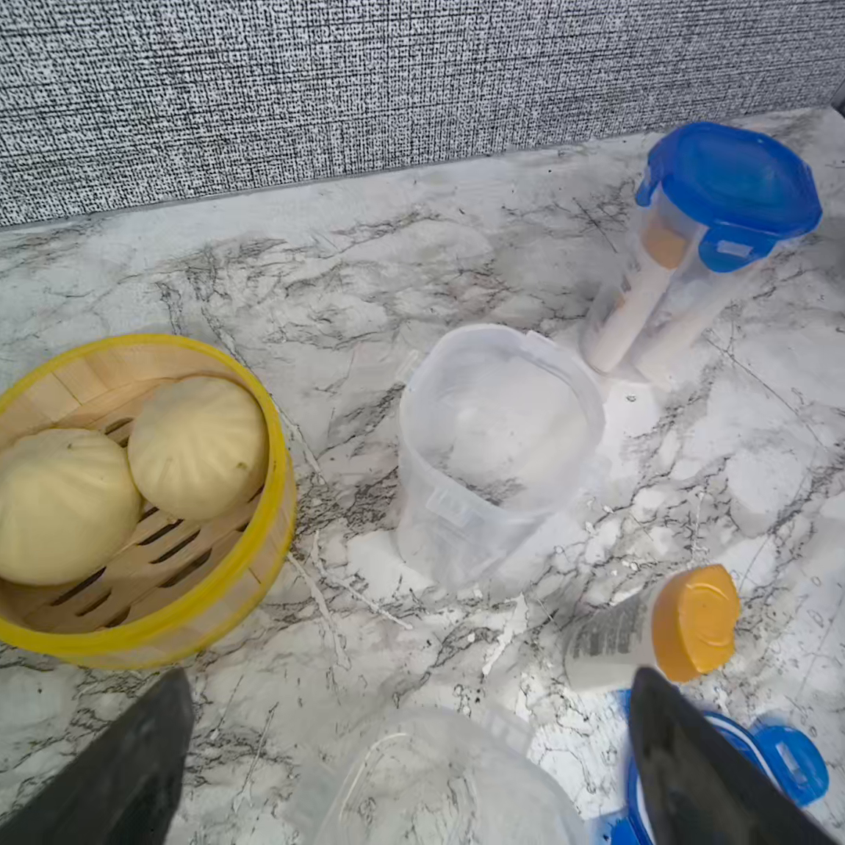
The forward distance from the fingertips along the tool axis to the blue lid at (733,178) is 219 mm.
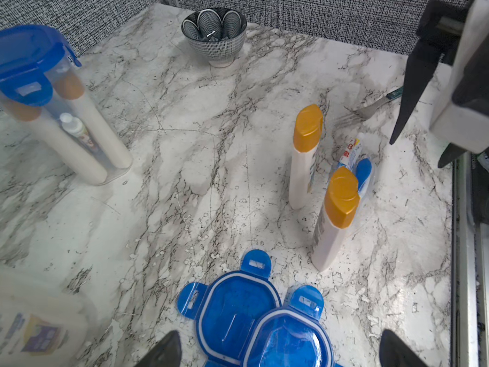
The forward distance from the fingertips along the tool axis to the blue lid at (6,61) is 163 mm.
